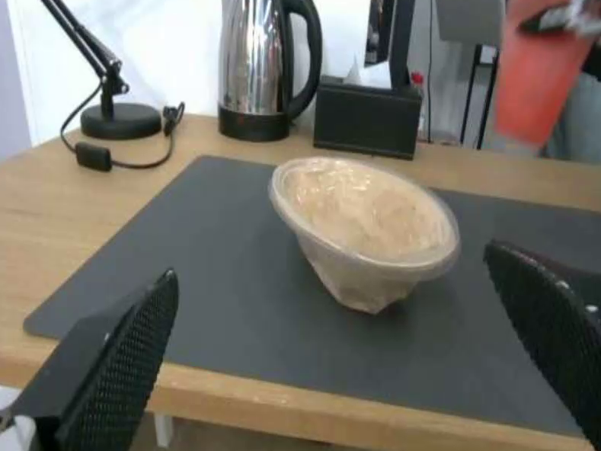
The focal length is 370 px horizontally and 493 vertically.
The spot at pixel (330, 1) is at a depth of 79 cm.
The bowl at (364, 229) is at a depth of 39 cm.
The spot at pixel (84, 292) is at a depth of 30 cm.
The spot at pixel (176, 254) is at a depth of 36 cm.
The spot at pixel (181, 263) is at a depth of 35 cm.
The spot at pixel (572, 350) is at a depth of 8 cm.
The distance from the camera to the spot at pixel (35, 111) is 91 cm.
